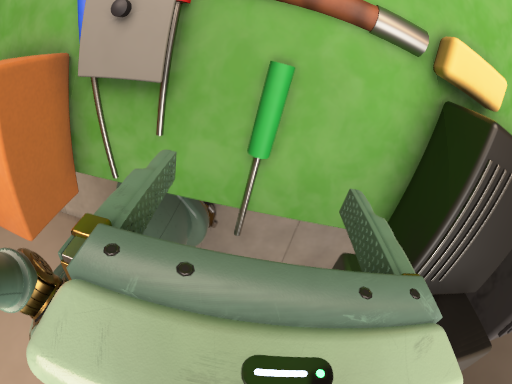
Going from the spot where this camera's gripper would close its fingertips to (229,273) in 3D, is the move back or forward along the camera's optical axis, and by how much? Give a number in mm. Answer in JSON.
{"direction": "back", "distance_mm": 93}

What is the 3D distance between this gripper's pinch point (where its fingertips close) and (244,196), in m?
0.170

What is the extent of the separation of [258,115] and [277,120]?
2.2 cm

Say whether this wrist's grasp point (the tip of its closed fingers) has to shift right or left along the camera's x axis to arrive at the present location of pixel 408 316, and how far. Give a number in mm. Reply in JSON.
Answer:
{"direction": "right", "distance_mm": 40}

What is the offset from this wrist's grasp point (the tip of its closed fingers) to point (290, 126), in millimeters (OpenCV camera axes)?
(35, -70, 123)

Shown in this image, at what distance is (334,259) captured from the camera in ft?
4.745

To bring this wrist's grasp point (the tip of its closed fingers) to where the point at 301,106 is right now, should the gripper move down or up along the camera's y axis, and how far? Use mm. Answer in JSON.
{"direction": "up", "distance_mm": 91}

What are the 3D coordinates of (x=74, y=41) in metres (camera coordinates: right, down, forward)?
(-0.233, -0.194, 0.214)

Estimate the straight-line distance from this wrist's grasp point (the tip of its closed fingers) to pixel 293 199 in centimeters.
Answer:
18.0

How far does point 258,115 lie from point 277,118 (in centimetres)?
2.1

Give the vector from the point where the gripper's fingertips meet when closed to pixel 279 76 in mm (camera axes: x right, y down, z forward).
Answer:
(20, -113, 81)

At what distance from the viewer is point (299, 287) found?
6.0cm

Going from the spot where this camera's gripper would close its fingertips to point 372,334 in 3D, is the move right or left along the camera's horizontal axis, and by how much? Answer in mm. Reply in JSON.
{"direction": "right", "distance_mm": 25}

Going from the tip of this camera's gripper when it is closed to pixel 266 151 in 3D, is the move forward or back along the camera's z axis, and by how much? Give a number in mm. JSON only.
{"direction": "forward", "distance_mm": 128}

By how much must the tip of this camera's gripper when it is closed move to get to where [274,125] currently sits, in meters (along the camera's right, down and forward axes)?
(0.016, -0.068, 0.112)

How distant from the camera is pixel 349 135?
0.277 m

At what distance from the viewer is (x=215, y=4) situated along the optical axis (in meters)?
0.205

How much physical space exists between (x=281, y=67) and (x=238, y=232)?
0.751 ft

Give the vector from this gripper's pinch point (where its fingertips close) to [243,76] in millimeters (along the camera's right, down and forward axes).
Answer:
(-18, -120, 95)

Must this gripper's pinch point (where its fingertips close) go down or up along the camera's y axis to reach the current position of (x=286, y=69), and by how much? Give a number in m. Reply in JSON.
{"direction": "up", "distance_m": 0.120}
